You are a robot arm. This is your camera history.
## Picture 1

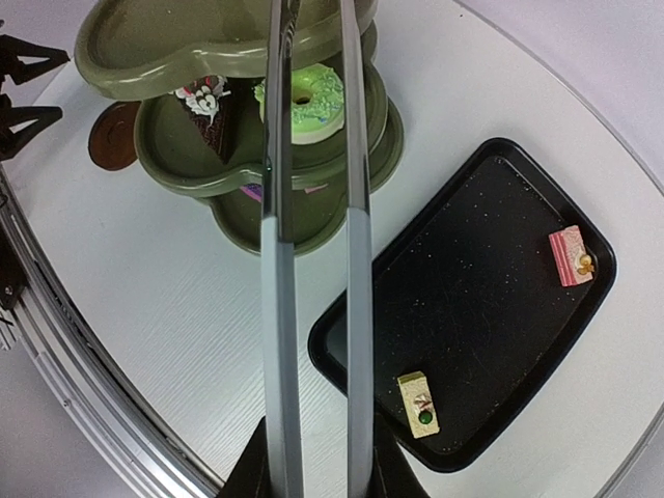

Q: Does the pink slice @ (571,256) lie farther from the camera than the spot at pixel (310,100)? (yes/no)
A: yes
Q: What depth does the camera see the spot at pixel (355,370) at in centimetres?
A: 6.7 centimetres
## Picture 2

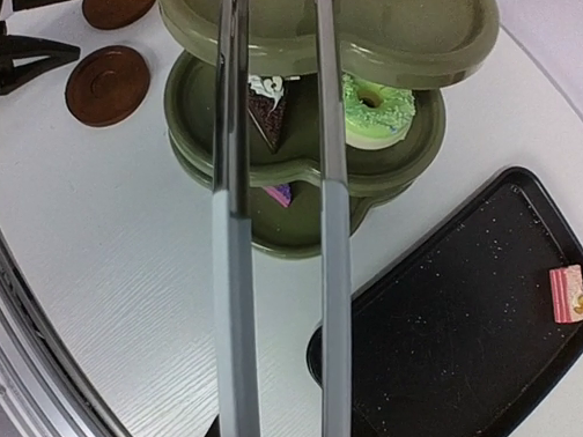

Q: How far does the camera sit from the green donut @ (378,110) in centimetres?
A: 26.2 centimetres
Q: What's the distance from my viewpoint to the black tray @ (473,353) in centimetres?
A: 39.3 centimetres
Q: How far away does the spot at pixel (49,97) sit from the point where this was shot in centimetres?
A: 42.8 centimetres
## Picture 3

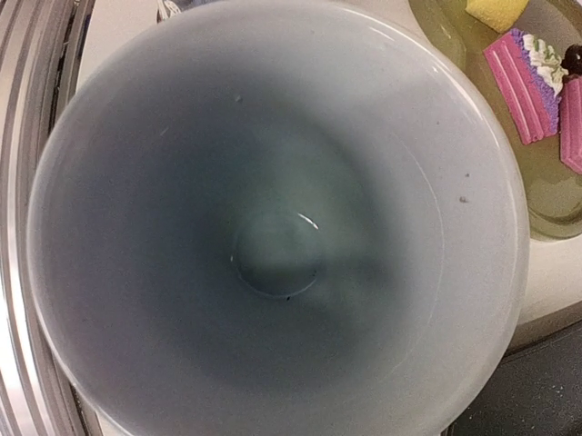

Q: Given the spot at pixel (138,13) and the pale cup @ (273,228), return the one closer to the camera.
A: the pale cup @ (273,228)
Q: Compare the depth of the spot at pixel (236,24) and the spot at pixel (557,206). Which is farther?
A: the spot at pixel (557,206)
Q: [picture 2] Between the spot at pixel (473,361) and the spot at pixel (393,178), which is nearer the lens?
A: the spot at pixel (393,178)
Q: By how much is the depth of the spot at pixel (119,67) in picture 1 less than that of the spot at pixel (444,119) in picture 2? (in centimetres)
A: 13.0 centimetres
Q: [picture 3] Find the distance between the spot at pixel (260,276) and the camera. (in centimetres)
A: 12.6 centimetres
